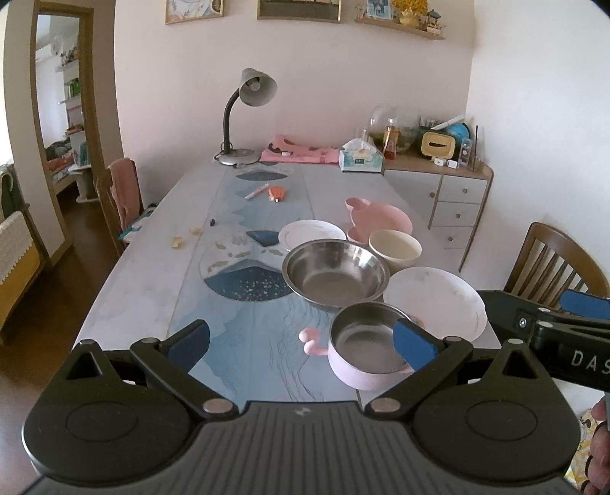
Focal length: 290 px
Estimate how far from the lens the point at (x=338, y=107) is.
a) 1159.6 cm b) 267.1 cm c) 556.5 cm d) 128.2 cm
d)
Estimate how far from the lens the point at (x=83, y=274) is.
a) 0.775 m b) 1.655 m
b)
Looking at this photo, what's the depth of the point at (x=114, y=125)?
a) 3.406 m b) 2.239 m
b)
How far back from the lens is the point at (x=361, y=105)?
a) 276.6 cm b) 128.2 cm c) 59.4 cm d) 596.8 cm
b)
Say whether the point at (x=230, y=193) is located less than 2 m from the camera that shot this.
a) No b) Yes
b)
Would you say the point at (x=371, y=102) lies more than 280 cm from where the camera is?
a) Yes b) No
b)
